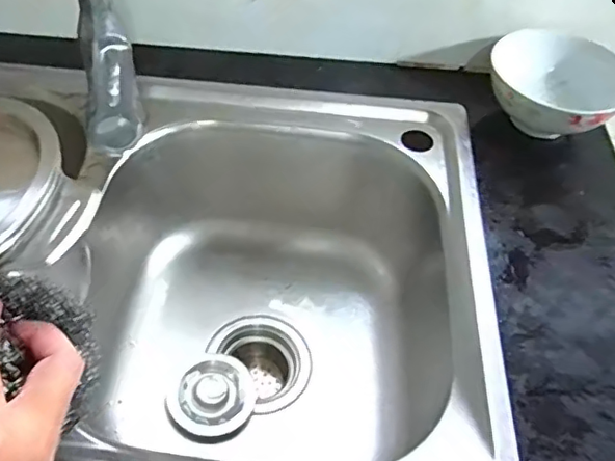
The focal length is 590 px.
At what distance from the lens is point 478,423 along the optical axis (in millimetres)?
402

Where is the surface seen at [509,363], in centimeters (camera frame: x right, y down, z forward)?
(14.3, 9.5, 43.1)

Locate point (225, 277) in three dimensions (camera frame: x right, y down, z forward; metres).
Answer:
(-0.094, 0.054, 0.679)

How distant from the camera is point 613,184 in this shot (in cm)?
55.9

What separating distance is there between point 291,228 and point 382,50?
0.719ft

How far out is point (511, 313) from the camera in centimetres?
46.0

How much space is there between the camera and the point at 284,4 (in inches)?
23.64

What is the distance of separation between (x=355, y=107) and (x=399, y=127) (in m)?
0.047

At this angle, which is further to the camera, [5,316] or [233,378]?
[233,378]

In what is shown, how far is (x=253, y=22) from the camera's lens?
0.618 meters

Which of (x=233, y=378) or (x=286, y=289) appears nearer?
(x=233, y=378)

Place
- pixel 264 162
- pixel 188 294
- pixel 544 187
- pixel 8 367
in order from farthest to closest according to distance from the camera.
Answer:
pixel 264 162 > pixel 188 294 > pixel 544 187 > pixel 8 367

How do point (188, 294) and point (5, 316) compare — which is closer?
point (5, 316)

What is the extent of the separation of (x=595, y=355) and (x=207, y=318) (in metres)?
0.394

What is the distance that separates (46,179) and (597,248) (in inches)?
16.82

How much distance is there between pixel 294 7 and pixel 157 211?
0.844 ft

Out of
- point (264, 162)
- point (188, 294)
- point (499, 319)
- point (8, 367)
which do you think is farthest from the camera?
point (264, 162)

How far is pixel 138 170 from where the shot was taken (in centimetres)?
56.8

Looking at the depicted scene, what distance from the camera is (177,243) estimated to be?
2.133 ft

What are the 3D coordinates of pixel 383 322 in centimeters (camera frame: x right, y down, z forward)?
(7.9, 9.6, 62.3)

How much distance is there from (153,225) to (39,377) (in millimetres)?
354

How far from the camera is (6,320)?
0.309 meters

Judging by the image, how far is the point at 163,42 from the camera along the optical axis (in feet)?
2.089
